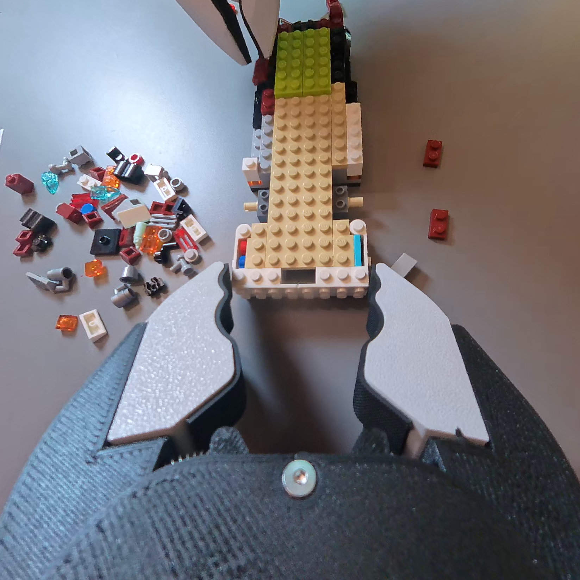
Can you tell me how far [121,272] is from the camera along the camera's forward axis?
6.66 inches

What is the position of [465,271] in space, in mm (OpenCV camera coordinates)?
(89, -9, 139)

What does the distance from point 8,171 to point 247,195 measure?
0.577 ft

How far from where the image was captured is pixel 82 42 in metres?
0.23

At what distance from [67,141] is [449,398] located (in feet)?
0.90

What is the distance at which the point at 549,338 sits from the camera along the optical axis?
0.12 meters

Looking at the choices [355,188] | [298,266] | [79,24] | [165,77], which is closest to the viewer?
[298,266]

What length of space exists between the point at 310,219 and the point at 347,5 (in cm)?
18.9

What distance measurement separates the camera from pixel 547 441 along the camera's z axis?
5.8 centimetres

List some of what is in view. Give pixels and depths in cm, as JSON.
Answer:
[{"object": "grey tile", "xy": [404, 263], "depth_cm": 14.0}, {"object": "lime plate", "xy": [303, 63], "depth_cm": 16.3}, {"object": "long brick model", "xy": [303, 173], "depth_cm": 14.6}]

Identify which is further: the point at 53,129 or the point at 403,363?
the point at 53,129

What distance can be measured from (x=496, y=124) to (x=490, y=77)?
3.6 cm

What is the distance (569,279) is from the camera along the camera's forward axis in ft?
0.43

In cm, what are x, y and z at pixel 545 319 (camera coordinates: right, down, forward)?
(12.0, 1.4, 12.7)

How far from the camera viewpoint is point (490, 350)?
128 mm

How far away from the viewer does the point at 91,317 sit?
0.531ft

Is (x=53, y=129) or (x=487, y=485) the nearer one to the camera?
(x=487, y=485)

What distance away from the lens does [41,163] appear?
203mm
